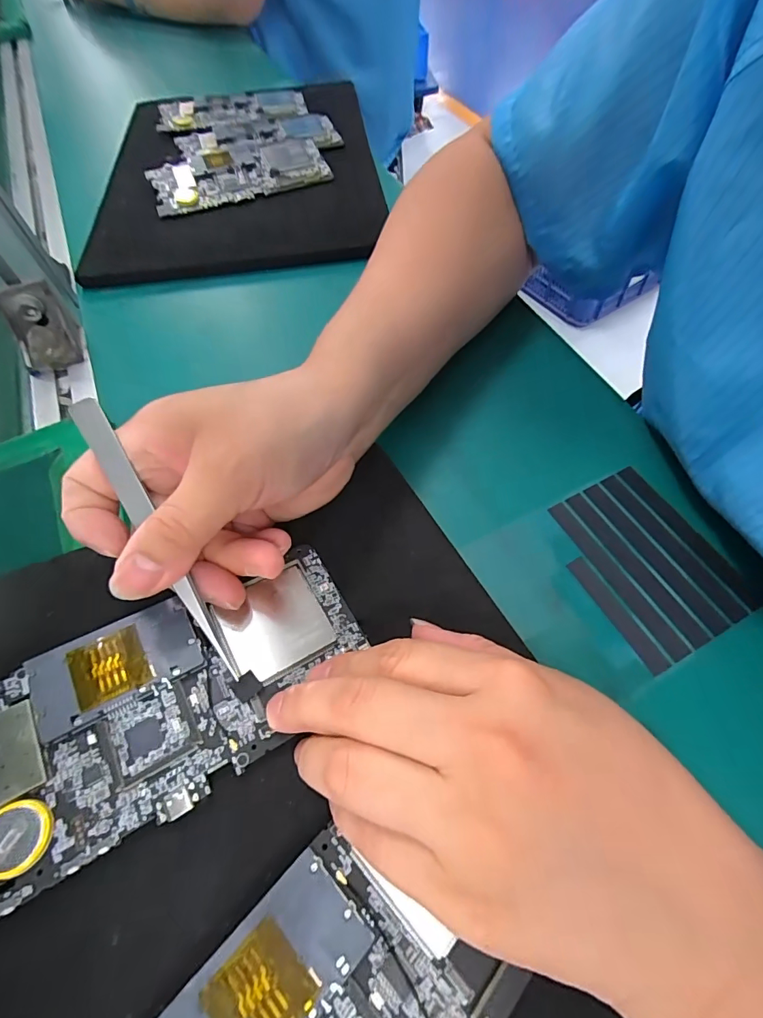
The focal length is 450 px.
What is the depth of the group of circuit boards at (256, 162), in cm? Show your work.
Edge pixels: (144, 177), (343, 141)
True span across the view ≈ 20.8 cm
Apparent span = sqrt((343 - 144)^2 + (177 - 141)^2) = 202 px
Depth = focal length * true span / apparent span = 450 * 20.8 / 202 = 46.3 cm
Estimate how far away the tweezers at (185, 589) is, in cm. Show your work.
Edge pixels: (79, 400), (235, 680)
True span across the view ≈ 12.5 cm
Apparent span = sqrt((235 - 79)^2 + (680 - 400)^2) = 321 px
Depth = focal length * true span / apparent span = 450 * 12.5 / 321 = 17.5 cm
